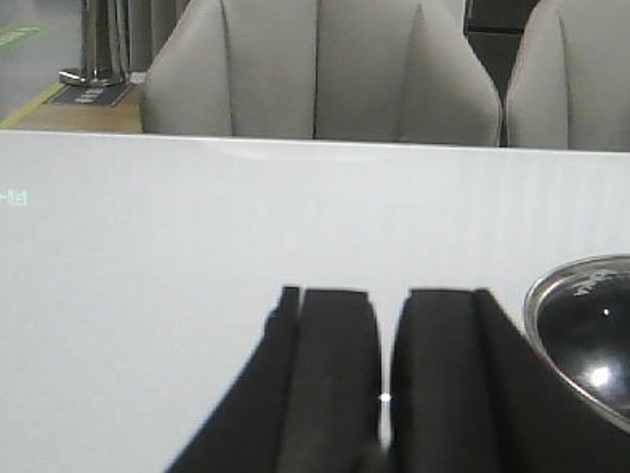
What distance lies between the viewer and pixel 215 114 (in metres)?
1.089

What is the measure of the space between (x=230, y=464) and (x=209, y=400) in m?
0.381

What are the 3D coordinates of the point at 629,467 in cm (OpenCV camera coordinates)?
(3.0, 2.2, 7.5)

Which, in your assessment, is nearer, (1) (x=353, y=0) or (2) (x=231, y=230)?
(2) (x=231, y=230)

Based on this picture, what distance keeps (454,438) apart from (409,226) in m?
0.595

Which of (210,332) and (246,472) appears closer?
(246,472)

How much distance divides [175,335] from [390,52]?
0.722 metres

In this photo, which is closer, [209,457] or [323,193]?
[209,457]

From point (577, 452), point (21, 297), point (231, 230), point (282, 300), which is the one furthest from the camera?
point (231, 230)

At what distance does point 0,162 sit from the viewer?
2.557 ft

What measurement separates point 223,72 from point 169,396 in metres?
0.714

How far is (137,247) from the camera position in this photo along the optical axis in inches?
24.51

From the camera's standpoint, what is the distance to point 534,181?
78.8cm

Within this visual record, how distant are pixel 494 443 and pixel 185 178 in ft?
2.269

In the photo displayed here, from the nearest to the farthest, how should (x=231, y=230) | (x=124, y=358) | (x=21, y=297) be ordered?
(x=124, y=358), (x=21, y=297), (x=231, y=230)

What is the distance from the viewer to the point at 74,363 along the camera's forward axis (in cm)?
48.3

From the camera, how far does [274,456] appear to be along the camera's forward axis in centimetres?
8.1

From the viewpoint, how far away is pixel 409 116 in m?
1.118

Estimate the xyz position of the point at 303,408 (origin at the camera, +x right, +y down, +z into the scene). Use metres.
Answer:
(-0.001, 0.019, 0.090)

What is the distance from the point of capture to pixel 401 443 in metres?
0.088

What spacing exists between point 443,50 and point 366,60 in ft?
0.380

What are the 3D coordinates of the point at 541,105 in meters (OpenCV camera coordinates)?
(0.324, -0.187, 1.094)

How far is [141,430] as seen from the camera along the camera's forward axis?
42.8 cm
